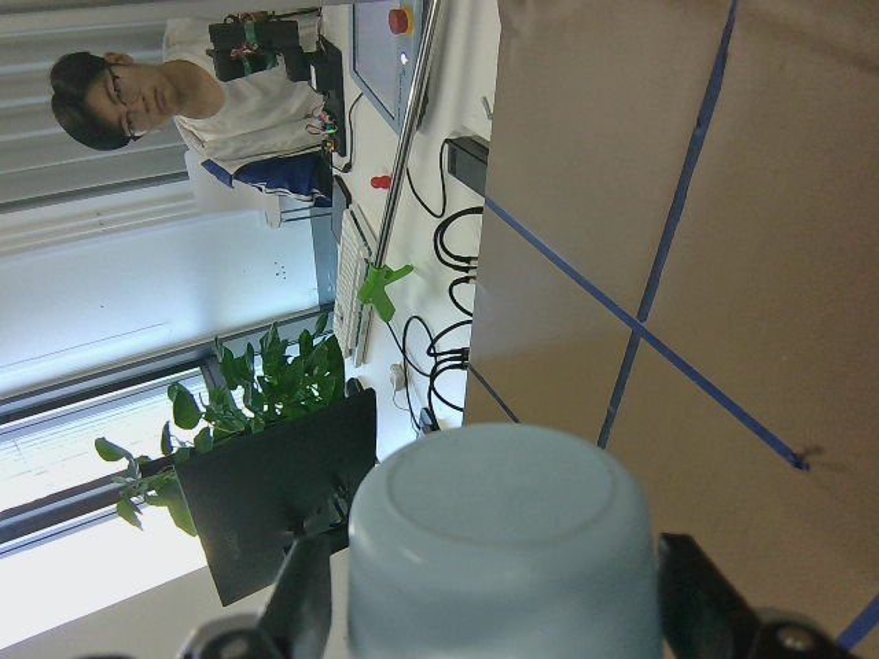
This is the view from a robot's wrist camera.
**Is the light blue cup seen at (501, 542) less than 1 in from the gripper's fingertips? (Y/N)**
N.

